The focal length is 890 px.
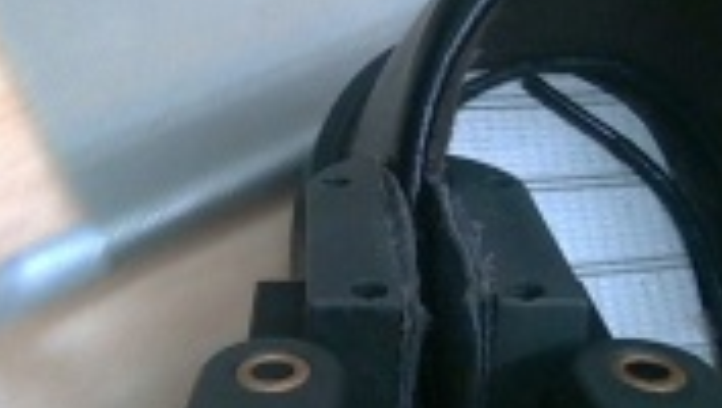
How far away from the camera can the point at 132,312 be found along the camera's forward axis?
178mm

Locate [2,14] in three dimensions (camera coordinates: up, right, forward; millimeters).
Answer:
(43, -82, 197)

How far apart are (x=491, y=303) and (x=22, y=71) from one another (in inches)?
5.76

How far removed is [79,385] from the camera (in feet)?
0.560

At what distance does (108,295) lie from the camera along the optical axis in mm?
178

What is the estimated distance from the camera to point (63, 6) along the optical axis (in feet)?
0.655

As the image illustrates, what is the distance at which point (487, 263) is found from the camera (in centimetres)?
8.6

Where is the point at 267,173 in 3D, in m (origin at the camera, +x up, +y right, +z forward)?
(0.006, -0.020, 0.186)

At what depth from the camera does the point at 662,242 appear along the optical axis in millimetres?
185

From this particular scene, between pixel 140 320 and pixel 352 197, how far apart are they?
9.3 cm

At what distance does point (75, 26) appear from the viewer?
0.198 meters

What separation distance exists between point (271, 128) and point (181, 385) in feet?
0.191

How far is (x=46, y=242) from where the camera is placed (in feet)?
0.559

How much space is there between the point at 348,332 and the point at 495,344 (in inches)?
0.52

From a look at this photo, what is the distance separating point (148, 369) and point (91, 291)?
0.79 inches

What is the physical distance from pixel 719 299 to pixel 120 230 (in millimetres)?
122

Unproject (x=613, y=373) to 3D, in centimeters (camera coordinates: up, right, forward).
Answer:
(-1.4, 2.1, 7.5)

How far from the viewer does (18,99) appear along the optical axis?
192 millimetres
